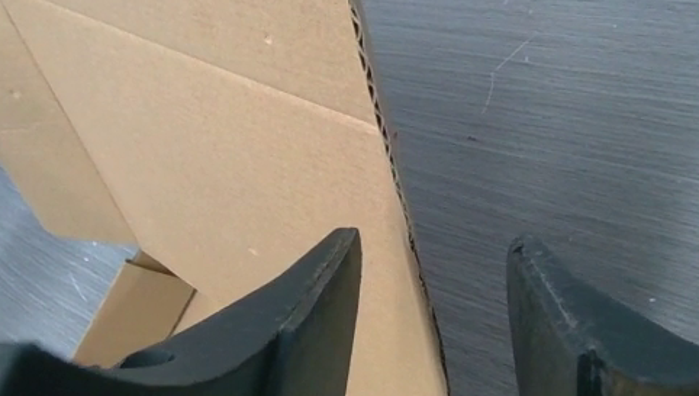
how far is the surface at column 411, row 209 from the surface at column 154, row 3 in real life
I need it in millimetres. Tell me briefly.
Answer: About 229 millimetres, straight-line.
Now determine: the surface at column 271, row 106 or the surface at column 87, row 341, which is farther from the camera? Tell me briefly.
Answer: I think the surface at column 87, row 341.
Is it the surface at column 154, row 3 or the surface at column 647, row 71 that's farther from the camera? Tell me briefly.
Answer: The surface at column 647, row 71 is further.
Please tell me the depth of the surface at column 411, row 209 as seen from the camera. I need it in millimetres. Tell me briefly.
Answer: Close to 397 millimetres.
